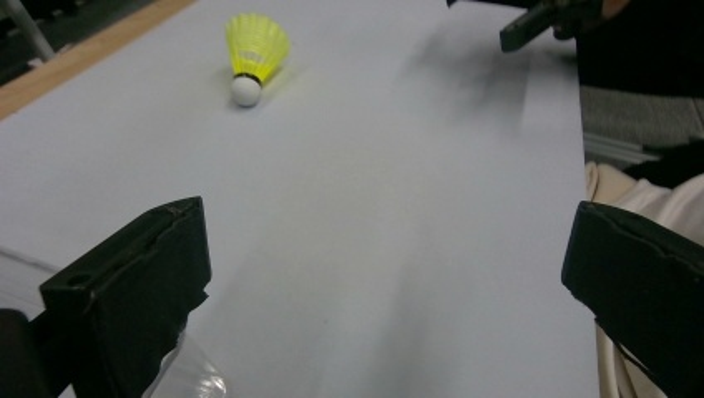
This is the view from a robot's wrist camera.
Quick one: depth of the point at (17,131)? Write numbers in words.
Thirty-two centimetres
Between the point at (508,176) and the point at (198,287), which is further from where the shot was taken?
The point at (508,176)
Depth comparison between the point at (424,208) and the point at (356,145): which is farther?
The point at (356,145)
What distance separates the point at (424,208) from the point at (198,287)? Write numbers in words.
Twenty centimetres
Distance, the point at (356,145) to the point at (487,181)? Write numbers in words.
Eleven centimetres
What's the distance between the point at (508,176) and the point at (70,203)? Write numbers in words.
Thirty-three centimetres
